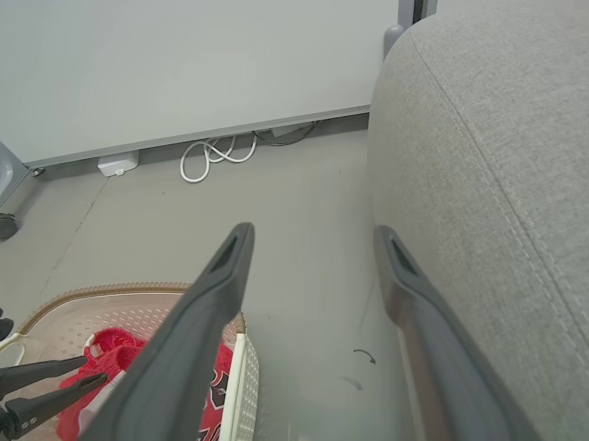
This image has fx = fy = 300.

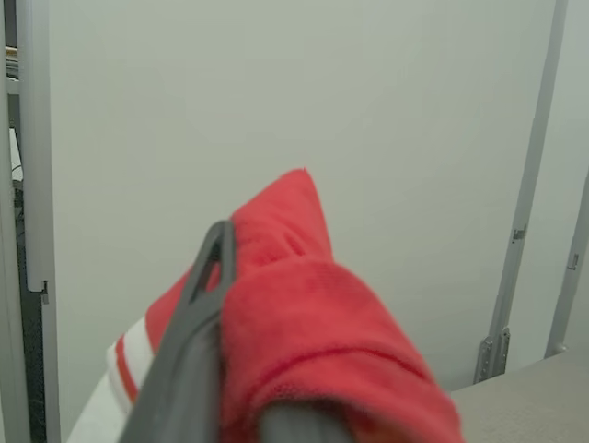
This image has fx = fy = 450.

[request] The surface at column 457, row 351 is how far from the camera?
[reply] ~1082 mm
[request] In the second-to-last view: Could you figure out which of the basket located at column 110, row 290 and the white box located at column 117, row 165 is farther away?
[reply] The white box
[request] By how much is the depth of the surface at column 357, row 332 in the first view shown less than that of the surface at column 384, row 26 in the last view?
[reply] 261 mm
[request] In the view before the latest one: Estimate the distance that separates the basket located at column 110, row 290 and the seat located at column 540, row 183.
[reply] ~434 mm
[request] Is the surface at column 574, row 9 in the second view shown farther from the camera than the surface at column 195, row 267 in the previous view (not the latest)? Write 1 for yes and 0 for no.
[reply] 1
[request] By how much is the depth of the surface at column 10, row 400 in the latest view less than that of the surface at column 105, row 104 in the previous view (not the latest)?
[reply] 109 mm
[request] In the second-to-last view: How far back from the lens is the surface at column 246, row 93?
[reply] ~654 mm
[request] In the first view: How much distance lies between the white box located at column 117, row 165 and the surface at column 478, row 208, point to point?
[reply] ~863 mm
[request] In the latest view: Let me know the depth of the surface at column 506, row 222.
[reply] ~1032 mm
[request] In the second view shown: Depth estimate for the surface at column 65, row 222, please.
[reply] ~540 mm
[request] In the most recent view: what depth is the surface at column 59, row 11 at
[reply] ~468 mm
